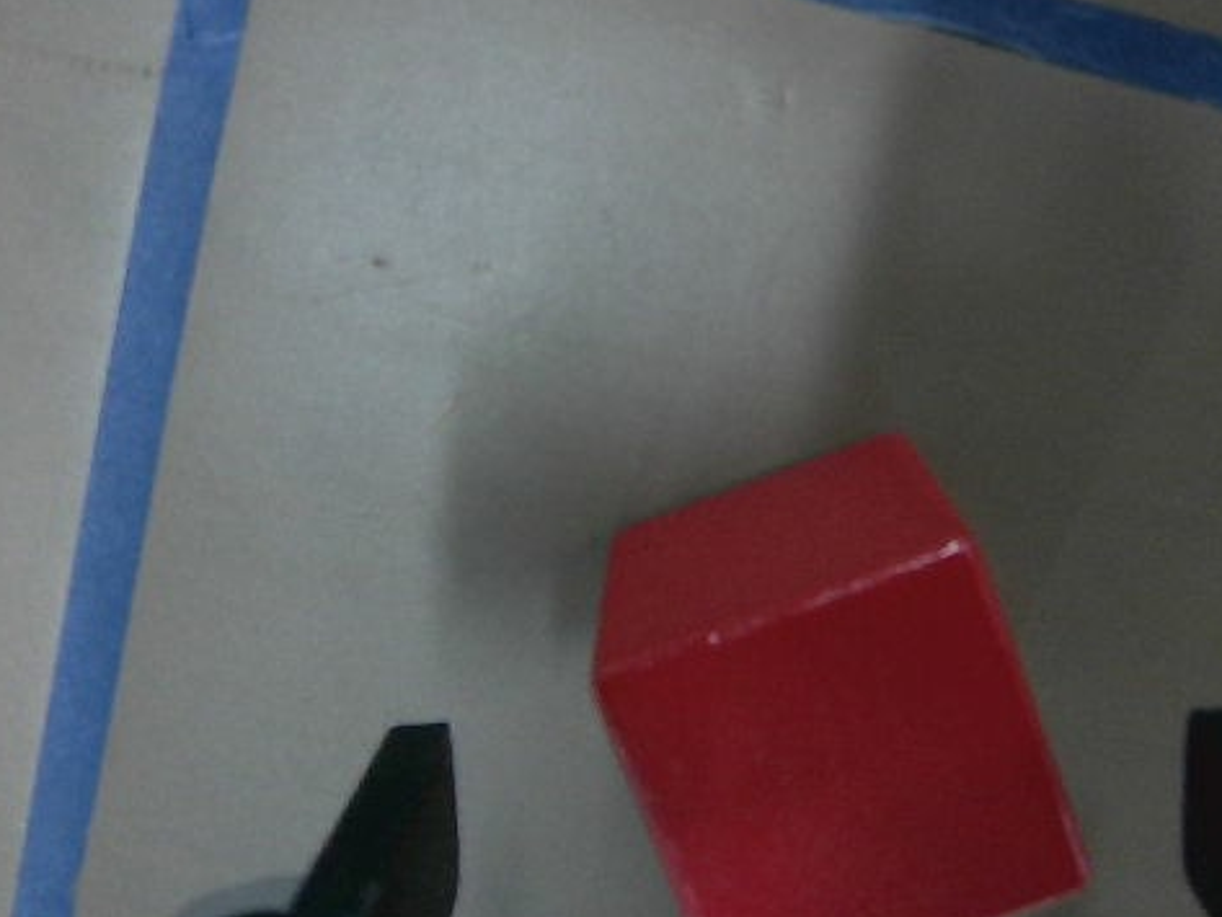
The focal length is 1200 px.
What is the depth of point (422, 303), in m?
0.180
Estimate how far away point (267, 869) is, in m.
0.196
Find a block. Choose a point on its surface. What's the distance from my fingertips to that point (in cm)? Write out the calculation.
Where the fingertips would meet: at (810, 744), depth ≈ 16.0 cm
Block: at (817, 698), depth ≈ 13.9 cm
Forward = object depth - fingertip depth = 13.9 - 16.0 = -2.1 cm
Right of the fingertips ≈ -0.1 cm
Down from the fingertips ≈ -1.3 cm
Total distance = √(forward² + right² + down²) = √((-2.1)² + (-0.1)² + (-1.3)²) = 2.5 cm
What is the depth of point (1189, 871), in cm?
14.6
